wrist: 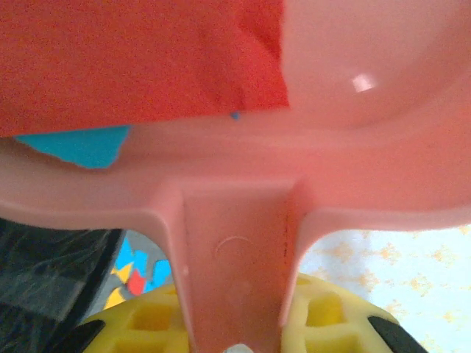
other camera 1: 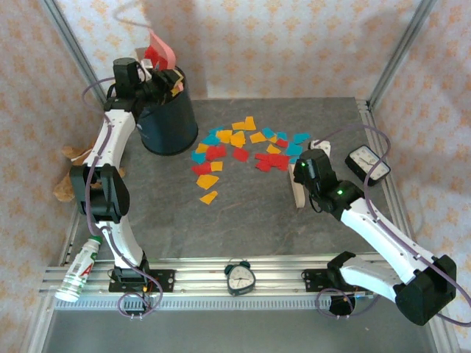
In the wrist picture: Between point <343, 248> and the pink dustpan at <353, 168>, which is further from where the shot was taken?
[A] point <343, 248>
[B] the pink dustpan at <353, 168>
A
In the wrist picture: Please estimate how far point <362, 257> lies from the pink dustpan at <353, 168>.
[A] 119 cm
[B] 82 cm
B
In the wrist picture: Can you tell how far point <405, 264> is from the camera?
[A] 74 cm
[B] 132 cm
A
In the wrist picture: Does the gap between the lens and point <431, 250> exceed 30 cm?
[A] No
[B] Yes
B
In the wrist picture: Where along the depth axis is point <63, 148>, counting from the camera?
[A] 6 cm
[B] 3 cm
A
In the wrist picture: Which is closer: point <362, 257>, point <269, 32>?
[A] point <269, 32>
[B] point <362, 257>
A
